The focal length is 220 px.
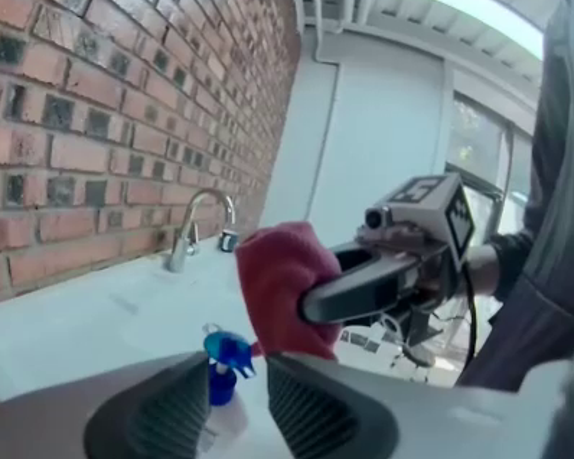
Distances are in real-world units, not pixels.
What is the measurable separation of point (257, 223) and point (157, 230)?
50.36 inches

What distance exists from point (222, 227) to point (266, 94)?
0.801 meters

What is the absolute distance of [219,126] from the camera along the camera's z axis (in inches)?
28.76

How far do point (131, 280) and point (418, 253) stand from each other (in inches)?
20.71

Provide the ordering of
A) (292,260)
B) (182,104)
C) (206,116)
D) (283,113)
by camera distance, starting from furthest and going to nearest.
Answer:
(283,113)
(206,116)
(182,104)
(292,260)

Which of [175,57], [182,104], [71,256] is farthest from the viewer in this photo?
[182,104]

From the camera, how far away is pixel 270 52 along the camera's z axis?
3.389 feet

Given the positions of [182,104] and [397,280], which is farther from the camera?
[182,104]

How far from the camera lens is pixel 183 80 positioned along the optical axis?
0.461m

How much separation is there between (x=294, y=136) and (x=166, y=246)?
159.5 cm

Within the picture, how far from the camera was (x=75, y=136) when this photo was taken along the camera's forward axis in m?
0.231

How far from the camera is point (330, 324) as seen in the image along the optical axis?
15.9 cm

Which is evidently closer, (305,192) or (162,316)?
(162,316)

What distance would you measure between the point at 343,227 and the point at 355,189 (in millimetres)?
325

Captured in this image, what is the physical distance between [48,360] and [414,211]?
0.463m

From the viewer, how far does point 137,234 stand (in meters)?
0.442

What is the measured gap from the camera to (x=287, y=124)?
185.5 cm

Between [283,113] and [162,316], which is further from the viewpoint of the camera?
[283,113]

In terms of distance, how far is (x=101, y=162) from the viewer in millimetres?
297

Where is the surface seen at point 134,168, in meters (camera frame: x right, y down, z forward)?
(-0.317, -0.142, 0.387)

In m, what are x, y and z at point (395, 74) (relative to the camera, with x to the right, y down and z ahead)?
(1.047, -1.403, 1.775)

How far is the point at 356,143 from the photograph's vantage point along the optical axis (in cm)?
182.7

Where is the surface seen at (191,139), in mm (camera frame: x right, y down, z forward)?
(-269, -272, 576)
